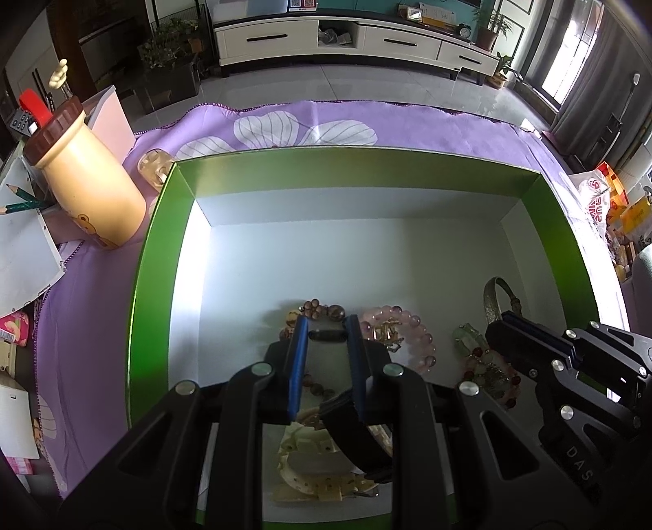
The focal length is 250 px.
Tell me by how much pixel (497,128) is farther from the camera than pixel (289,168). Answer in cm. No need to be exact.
About 16 cm.
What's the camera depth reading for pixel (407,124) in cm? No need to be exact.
About 27 cm.
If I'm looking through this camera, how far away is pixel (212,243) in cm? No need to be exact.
About 18 cm.
